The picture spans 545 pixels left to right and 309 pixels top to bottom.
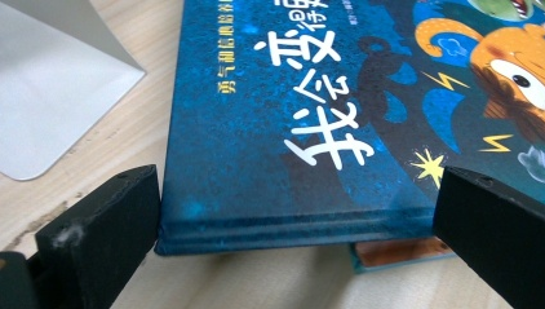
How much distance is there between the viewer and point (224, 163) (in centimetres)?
9.6

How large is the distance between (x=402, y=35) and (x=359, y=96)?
63 mm

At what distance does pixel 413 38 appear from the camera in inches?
6.07

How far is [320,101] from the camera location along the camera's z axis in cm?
11.6

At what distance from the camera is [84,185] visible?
133 millimetres

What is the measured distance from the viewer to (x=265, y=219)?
0.087 m

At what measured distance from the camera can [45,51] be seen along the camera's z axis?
16.7 centimetres

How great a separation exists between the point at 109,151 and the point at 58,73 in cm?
6.4

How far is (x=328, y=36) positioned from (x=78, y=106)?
0.463 feet

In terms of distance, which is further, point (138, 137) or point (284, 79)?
point (138, 137)

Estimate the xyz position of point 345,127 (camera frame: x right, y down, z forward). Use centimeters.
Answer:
(2.8, -1.0, 10.8)

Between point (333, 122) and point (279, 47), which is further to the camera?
point (279, 47)

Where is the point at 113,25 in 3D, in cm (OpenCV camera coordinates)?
(-10.8, -8.8, 18.8)

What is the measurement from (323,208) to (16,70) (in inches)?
7.43

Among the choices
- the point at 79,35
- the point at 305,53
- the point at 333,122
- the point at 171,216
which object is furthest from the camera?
the point at 79,35

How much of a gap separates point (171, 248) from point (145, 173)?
0.99 inches

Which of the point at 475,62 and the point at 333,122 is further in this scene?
the point at 475,62

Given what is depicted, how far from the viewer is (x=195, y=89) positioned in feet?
0.376

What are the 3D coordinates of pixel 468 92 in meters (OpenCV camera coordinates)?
(0.091, -0.029, 0.130)

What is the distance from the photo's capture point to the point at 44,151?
0.137 m

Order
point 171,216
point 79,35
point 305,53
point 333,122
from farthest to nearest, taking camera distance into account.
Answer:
point 79,35
point 305,53
point 333,122
point 171,216

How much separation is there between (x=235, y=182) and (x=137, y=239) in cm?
3.4

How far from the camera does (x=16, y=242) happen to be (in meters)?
0.118
